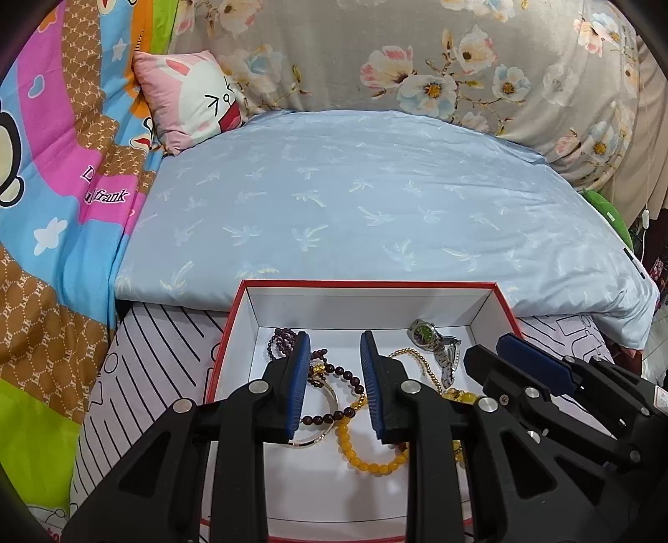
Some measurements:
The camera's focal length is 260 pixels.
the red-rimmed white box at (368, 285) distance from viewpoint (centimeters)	20.3
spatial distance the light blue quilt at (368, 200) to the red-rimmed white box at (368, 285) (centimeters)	18.7
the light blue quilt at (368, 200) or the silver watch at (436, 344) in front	silver watch
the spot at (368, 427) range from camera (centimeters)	17.2
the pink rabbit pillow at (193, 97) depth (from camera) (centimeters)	49.9
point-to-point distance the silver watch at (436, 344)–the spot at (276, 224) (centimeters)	22.2
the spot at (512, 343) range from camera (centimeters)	11.9
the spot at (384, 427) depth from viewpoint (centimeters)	6.5
